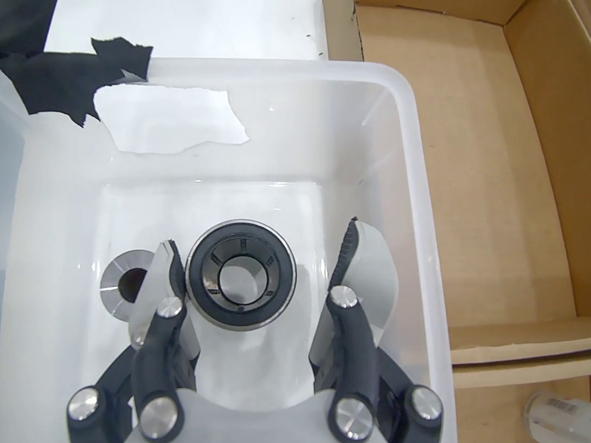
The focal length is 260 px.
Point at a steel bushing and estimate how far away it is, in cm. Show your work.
Pixel: (126, 287)
Edge pixels: (109, 311), (134, 249)
Span in the image = sqrt((134 - 109)^2 + (311 - 249)^2) = 67 px
Actual span ≈ 3.4 cm
Depth = focal length * actual span / span in the image = 260 * 3.4 / 67 = 13.2 cm
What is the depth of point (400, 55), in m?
0.23
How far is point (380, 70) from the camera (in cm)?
11.0
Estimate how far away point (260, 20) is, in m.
0.24
